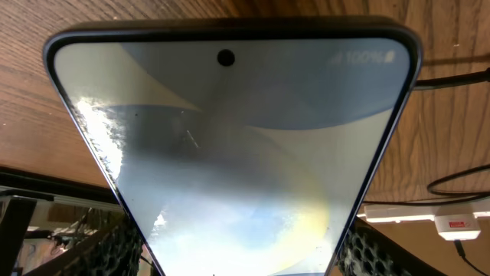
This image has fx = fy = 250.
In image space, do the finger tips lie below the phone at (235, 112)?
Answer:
yes
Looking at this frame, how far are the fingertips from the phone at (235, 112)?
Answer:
0.055 m
